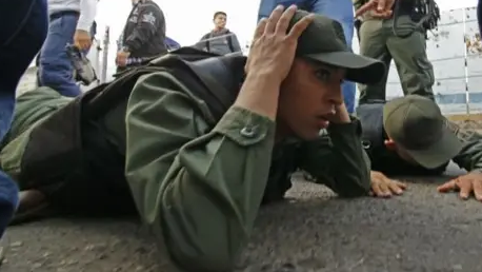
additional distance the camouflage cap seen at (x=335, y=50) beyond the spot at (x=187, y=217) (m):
0.38
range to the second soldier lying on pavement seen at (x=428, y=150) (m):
2.41
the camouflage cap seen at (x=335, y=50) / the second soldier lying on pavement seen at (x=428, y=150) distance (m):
0.80
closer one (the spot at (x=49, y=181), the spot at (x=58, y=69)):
spot at (x=49, y=181)
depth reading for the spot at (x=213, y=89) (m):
1.63
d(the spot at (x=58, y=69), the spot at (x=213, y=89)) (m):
2.17
